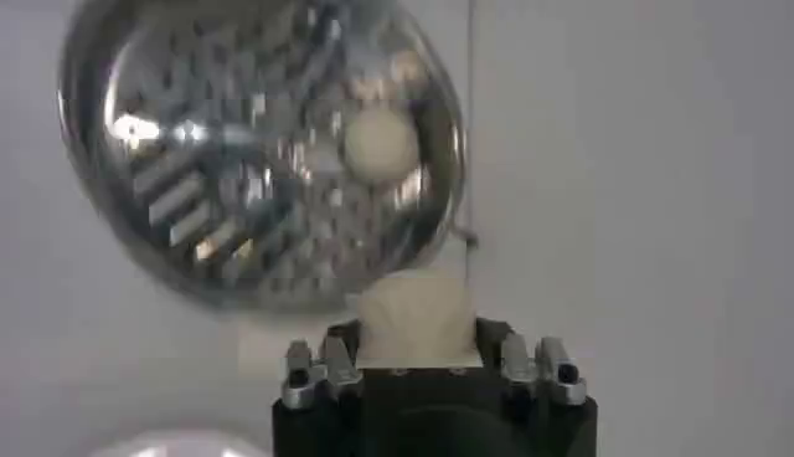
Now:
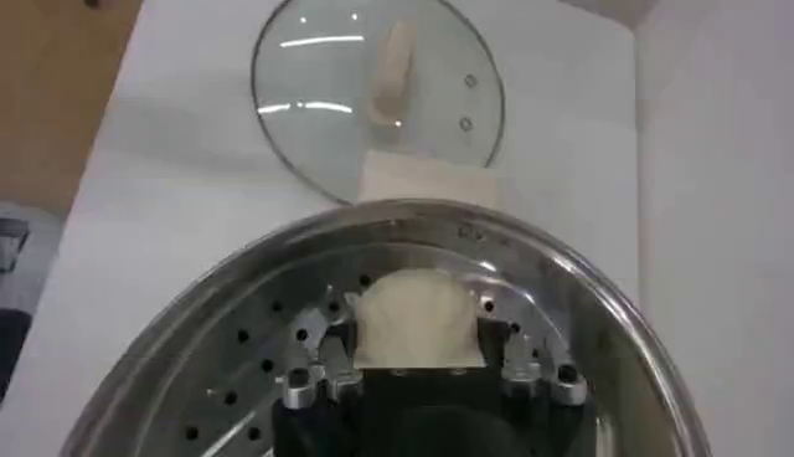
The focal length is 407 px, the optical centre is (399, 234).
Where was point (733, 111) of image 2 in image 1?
out of view
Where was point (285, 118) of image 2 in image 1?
out of view
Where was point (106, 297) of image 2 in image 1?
[27, 74]
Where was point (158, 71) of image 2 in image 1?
out of view
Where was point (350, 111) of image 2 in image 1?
out of view
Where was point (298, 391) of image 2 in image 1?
on the gripper
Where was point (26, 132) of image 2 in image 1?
out of view
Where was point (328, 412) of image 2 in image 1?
on the gripper
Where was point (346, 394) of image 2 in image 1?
on the gripper
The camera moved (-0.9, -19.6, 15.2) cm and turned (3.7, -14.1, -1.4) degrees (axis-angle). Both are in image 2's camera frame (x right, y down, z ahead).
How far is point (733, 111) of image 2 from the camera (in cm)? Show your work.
Same point in image 1: out of view, so can't triangulate
Depth ≈ 40.7 cm
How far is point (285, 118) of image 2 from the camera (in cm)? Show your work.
Same point in image 1: out of view, so can't triangulate
Depth ≈ 42.2 cm
